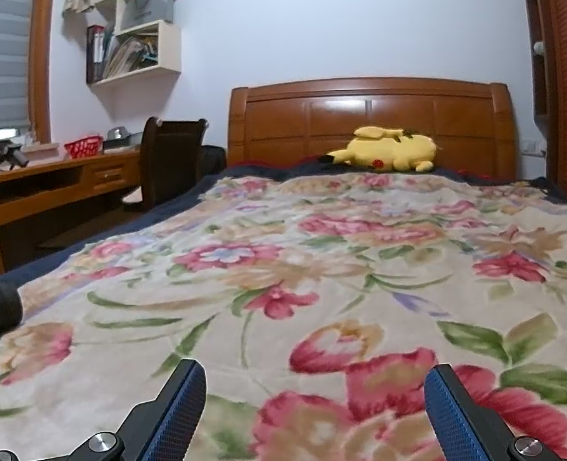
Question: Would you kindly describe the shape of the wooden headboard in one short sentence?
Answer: It is a wide rectangle with a gently arched top edge.

Question: Which one is closer up, the floral blanket near [388, 289] or the dark chair near [169, 152]?
Answer: the floral blanket

Question: What's the as-the-crow-flies distance from the floral blanket near [388, 289] to the dark chair near [169, 152]?
Answer: roughly 118.4 centimetres

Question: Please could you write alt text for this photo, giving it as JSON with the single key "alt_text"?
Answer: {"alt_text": "A bedroom seen from a gripper's camera, with a floral cover on the bed, a yellow plush toy by the headboard, and a desk and chair to the left."}

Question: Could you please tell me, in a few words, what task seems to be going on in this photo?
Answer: No clear task; gripper open and empty

Question: Does the spot at [566, 366] lie farther from the camera than the spot at [32, 276]? (yes/no)
Answer: no

